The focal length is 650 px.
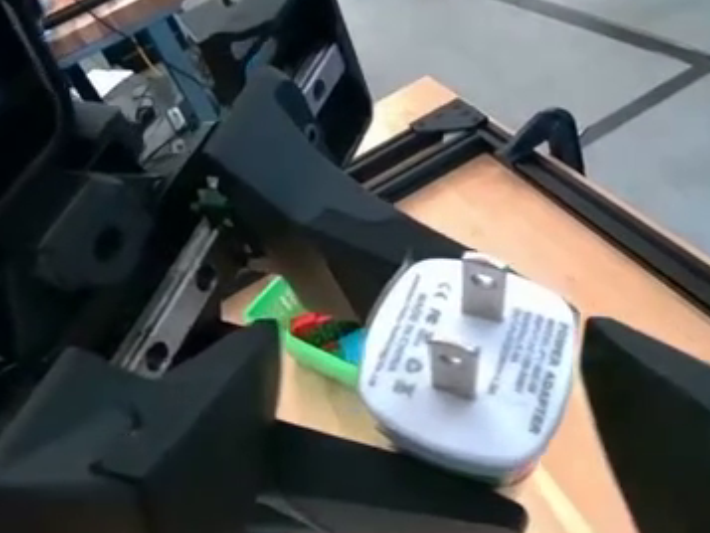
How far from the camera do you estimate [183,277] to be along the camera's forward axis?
0.14 m

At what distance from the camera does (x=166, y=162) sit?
0.15m

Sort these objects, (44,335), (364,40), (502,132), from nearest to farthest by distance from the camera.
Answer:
(44,335), (502,132), (364,40)

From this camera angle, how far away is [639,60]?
213.6cm

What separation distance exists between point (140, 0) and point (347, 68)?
66.13 inches

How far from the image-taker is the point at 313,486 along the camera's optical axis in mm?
102

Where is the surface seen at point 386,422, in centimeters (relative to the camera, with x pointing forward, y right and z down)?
(9.5, 0.5, 2.3)

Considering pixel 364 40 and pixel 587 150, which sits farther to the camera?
pixel 364 40

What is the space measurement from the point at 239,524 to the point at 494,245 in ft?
1.51

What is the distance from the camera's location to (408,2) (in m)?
3.20

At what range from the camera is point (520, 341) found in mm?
97

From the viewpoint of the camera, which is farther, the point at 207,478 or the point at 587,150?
the point at 587,150

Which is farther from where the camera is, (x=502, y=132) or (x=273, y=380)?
(x=502, y=132)

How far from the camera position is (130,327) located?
0.14m

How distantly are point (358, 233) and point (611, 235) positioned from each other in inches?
15.92

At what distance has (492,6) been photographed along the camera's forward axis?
9.355 feet

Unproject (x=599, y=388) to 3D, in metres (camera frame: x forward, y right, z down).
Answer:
(0.100, 0.038, 0.019)

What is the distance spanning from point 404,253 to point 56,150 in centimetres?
7.6

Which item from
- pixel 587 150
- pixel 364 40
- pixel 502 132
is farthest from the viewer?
pixel 364 40

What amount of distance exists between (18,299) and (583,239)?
0.44 metres

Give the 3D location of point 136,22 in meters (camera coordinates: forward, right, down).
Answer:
(1.662, -0.565, -0.631)

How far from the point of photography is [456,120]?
0.64 m

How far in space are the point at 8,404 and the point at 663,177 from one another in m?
1.84
